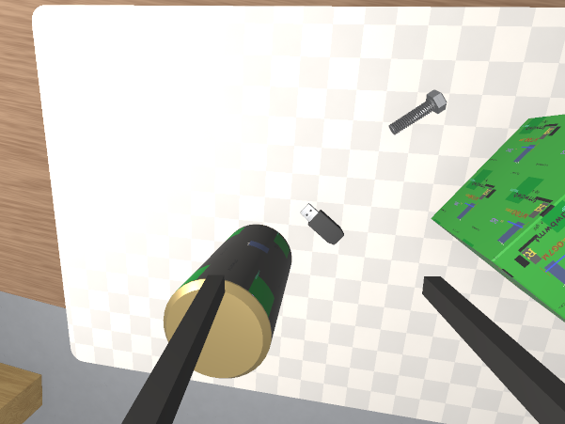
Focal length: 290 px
**Question:** Give me the depth of the plug at (x=322, y=224). I need it in mm.
**Answer:** 259

**Question:** how far apart the can at (x=243, y=303) and the plug at (x=322, y=224)
I need it in mm.
**Answer:** 121

**Question:** Quick sanity check: the bolt at (x=420, y=111) more than 170 mm out from the camera? True or false?
**Answer:** true

**Question:** Let me check the distance from the bolt at (x=420, y=111) to the box at (x=528, y=213). I need it in mm.
**Answer:** 106

**Question:** Pixel (x=378, y=128) — depth (mm)?
**Answer:** 244

**Question:** Estimate the real-world distance between pixel (x=438, y=66) and pixel (x=447, y=24). I need it in mm.
**Answer:** 29

**Question:** please estimate depth for the can at (x=243, y=303)
I need it in mm.
**Answer:** 160

**Question:** Could you estimate how much farther pixel (x=438, y=66) is from the camera than the box at (x=528, y=213) (mm)?
**Answer:** 65

